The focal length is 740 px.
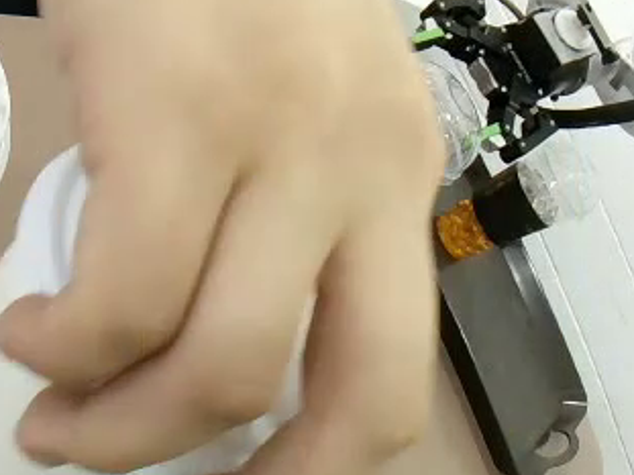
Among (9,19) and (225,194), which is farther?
(9,19)

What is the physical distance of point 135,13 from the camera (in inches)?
4.85

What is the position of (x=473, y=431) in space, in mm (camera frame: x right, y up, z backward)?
(155, -185, -692)

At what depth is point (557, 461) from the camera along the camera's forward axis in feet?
2.47

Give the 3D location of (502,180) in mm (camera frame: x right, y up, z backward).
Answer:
(196, 63, -767)

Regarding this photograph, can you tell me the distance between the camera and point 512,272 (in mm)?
897

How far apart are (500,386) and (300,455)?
2.145ft

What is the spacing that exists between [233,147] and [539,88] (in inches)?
21.28

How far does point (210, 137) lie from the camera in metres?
0.12

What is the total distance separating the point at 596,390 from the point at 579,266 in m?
0.24

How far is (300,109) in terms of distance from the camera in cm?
13.4

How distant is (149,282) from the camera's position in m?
0.12

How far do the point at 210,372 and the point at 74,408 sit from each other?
0.03 metres

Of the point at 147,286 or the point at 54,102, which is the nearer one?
the point at 147,286

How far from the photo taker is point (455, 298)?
76.1 cm

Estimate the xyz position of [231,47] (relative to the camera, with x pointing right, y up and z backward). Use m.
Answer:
(-0.015, 0.034, -0.128)

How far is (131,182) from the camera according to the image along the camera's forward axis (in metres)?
0.12

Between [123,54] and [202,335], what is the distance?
5.0 cm

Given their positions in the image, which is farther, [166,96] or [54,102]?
[54,102]

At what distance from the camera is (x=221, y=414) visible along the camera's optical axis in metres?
0.13

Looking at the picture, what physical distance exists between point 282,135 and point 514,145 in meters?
0.52
